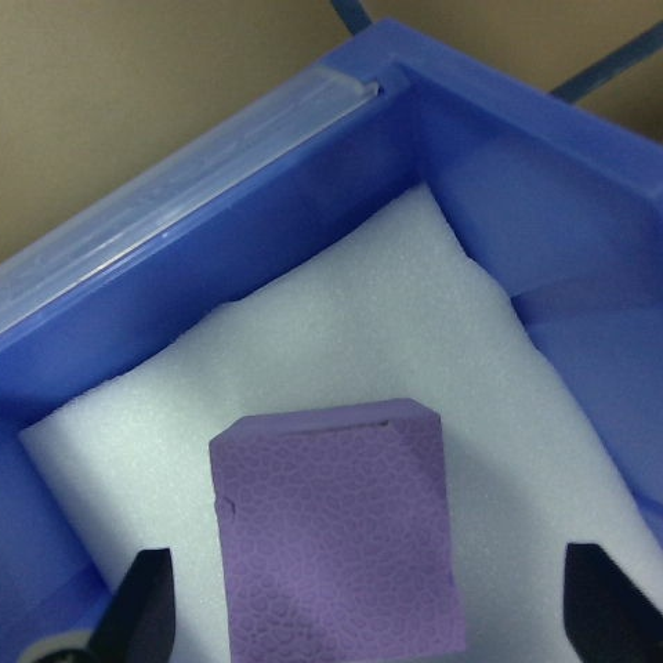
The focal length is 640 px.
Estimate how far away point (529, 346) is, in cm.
22.1
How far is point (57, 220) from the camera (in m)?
0.261
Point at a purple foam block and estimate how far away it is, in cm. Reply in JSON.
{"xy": [333, 507], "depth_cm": 16.8}
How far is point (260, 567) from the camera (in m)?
0.168
